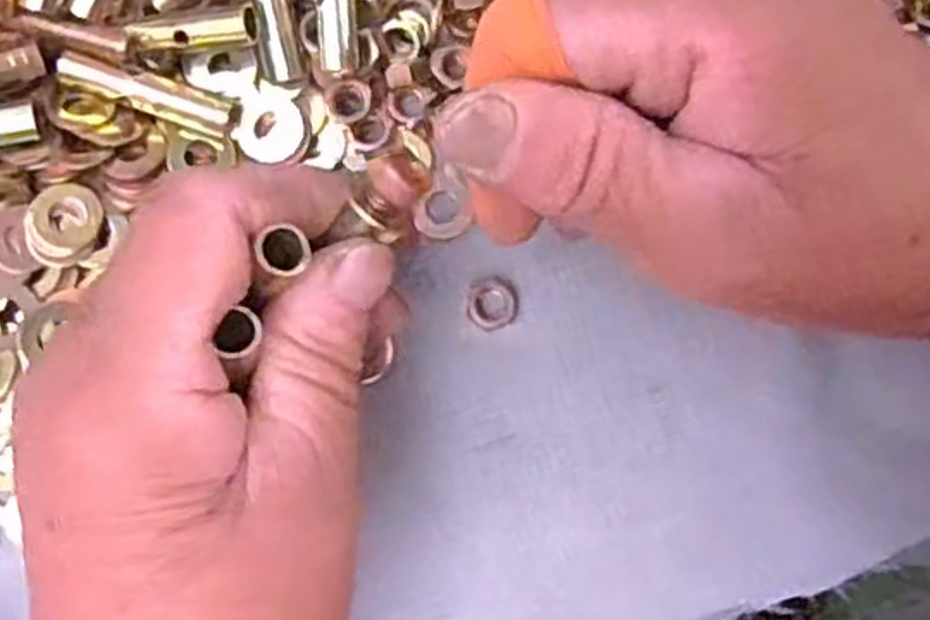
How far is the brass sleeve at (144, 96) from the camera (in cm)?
25.2
